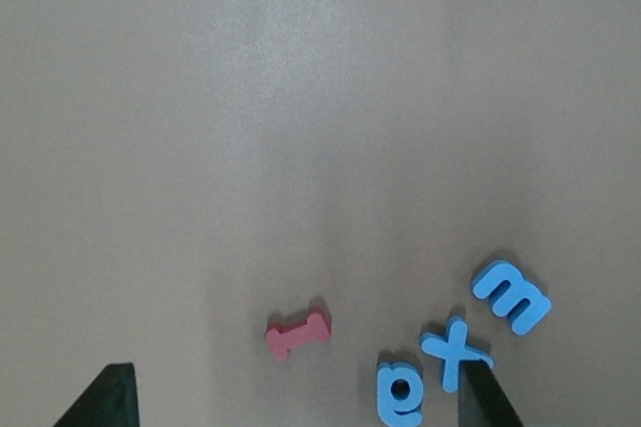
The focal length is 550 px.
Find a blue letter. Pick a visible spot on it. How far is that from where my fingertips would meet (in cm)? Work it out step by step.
Where the fingertips would meet: at (298, 371), depth ≈ 16.4 cm
Blue letter: at (398, 403), depth ≈ 28.1 cm
Forward = object depth − fingertip depth = 28.1 − 16.4 = 11.7 cm
Right of the fingertips ≈ 4.4 cm
Down from the fingertips ≈ 6.0 cm
Total distance = √(forward² + right² + down²) = √(11.7² + 4.4² + 6.0²) = 13.9 cm
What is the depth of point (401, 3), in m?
0.267
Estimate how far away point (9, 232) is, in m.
0.283
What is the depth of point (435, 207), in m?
0.278
